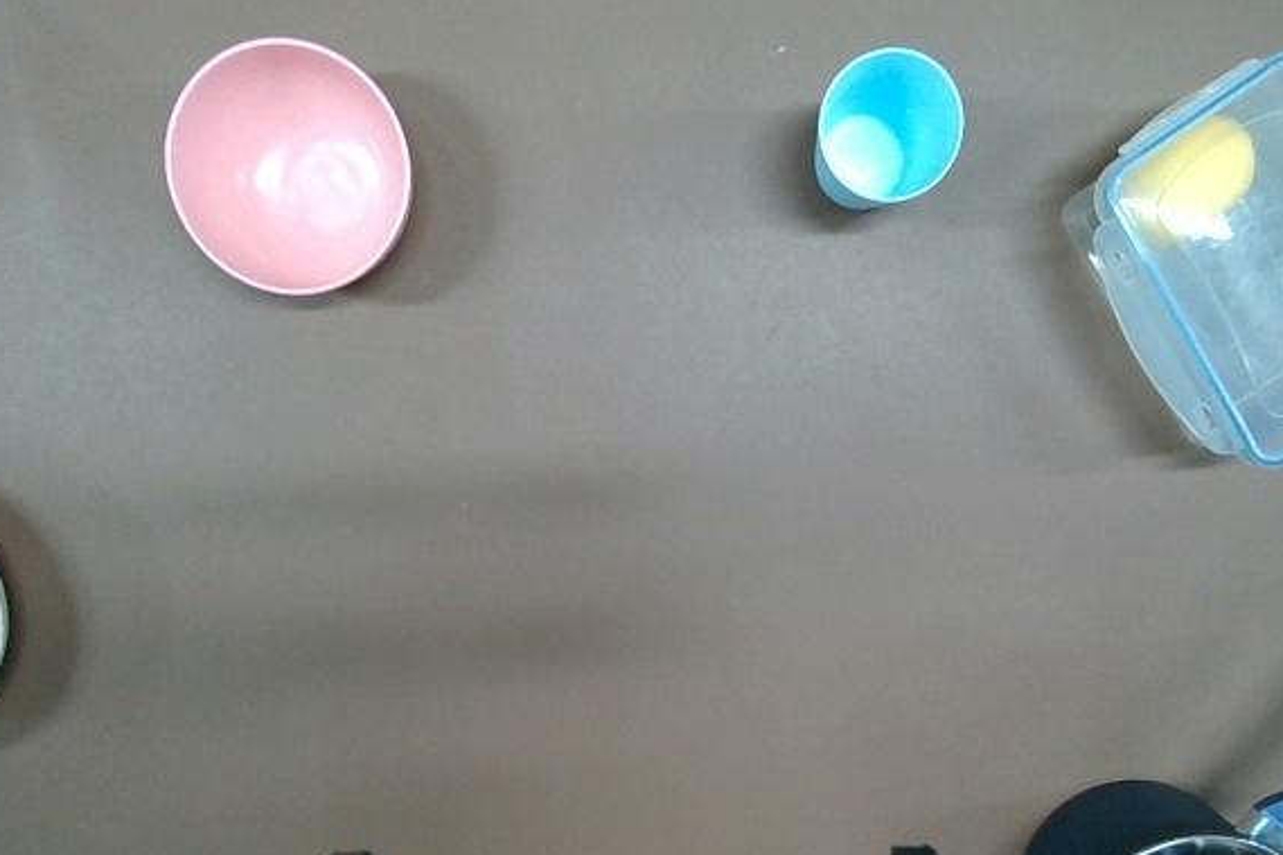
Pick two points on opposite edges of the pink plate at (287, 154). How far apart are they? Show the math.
True size ~ 13.4 cm
Opposite edges: (165, 166), (409, 166)
Apparent size = 409 - 165 = 244 px
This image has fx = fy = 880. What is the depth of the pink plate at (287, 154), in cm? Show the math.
Depth = focal length * true size / apparent size = 880 * 13.4 / 244 = 48.3 cm
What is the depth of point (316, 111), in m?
0.510
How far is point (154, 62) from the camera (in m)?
0.520
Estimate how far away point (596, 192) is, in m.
0.538
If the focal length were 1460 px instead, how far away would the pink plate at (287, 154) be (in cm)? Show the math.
Depth = focal length * true size / apparent size = 1460 * 13.4 / 244 = 80.2 cm
